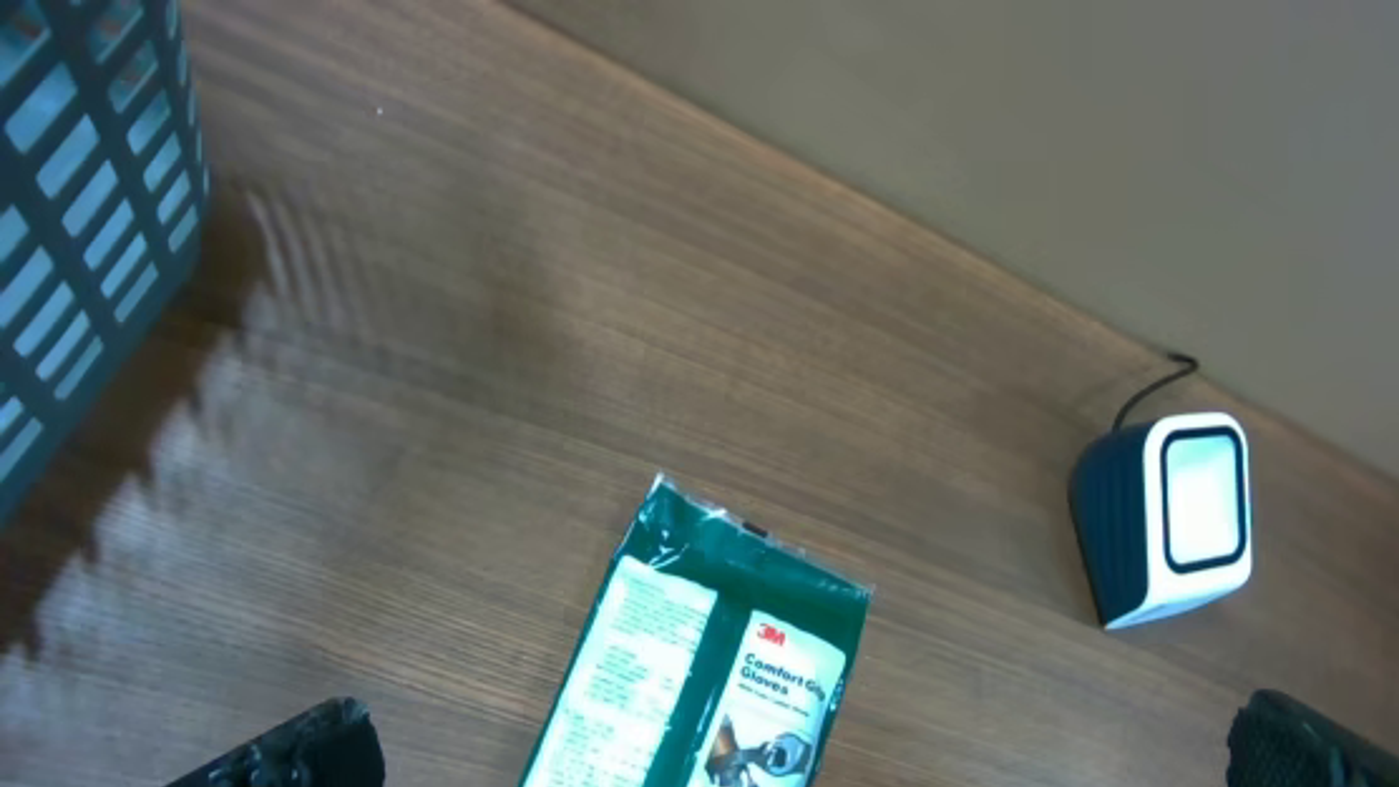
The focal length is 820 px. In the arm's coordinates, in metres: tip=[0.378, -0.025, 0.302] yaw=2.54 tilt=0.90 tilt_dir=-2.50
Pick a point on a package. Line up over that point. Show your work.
Package: at (673, 765)
Spot straight below the gripper: (536, 764)
Error right in the image ≈ 0.061 m
Error up in the image ≈ 0.001 m
Image right, in the arm's axes = (cos(yaw), sin(yaw)) = (cos(2.54), sin(2.54)) = (-0.824, 0.566)
Image up, in the arm's axes = (-sin(yaw), cos(yaw)) = (-0.566, -0.824)
Move = error right · image right + error up · image up = 0.061 · (-0.824, 0.566) + 0.001 · (-0.566, -0.824) = (-0.051, 0.034) m
Target = tip + move = (0.378, -0.025) + (-0.051, 0.034) = (0.327, 0.009) m
Length of the move = √((-0.051)² + 0.034²) = 0.061 m
Lined up already (within 0.02 m)? 0.061 ≥ 0.02, so no
